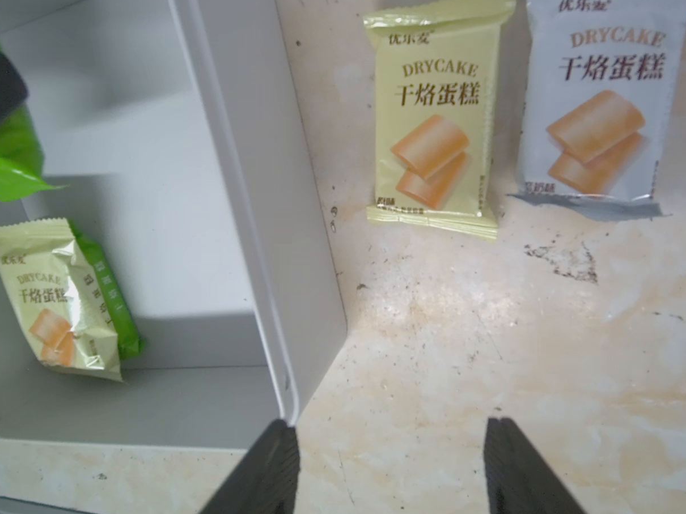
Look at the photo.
The overall length of the yellow packet at (50, 301) works out to 7.9 cm.
The physical width of the yellow packet at (50, 301) comes out to 4.5 cm.
